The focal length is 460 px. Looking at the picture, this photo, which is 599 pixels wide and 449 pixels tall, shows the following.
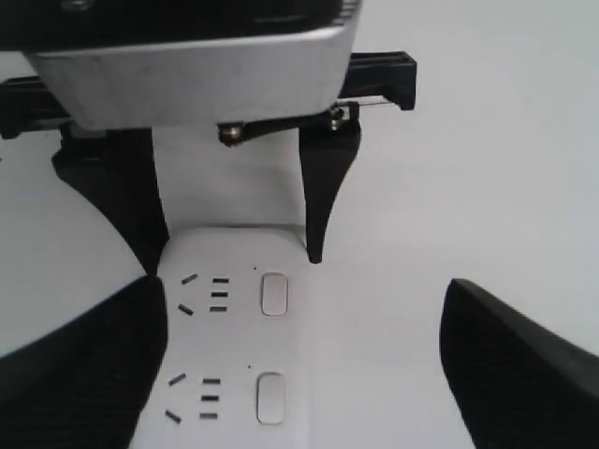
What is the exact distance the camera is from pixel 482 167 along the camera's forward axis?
268 mm

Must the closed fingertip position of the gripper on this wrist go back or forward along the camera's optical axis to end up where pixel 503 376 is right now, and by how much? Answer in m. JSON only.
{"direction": "back", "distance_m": 0.030}

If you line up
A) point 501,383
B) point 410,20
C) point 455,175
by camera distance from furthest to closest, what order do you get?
1. point 410,20
2. point 455,175
3. point 501,383

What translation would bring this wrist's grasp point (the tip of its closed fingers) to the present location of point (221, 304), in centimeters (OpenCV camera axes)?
(-3.6, 1.1, 8.8)

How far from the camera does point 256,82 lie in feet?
0.34

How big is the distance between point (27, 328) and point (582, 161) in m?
0.31

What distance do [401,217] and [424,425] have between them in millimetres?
103

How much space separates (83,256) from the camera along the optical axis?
246 millimetres

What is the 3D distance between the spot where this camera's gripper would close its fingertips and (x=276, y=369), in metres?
0.09

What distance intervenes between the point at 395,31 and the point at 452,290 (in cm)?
23.6

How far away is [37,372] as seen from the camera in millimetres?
71

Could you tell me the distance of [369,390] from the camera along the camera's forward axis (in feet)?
0.73

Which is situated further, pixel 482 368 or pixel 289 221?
pixel 289 221

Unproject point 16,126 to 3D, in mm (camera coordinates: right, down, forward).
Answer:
(-111, -31, 184)

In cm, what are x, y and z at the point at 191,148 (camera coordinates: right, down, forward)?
(-6.3, -3.4, 27.3)

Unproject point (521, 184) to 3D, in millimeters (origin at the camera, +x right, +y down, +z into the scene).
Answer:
(126, -12, 263)

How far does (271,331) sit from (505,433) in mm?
126

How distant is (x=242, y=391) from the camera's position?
193mm

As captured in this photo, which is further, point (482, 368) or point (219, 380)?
point (219, 380)

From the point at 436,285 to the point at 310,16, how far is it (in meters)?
0.18

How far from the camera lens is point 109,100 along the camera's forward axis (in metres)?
0.11

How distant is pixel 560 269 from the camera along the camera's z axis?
0.800 feet

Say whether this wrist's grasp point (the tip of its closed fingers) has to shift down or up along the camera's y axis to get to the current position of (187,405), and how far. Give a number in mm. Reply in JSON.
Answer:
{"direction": "down", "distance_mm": 49}

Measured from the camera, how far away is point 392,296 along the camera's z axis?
0.783 feet

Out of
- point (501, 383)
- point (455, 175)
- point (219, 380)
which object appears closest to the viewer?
point (501, 383)

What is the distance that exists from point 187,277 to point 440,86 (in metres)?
0.19
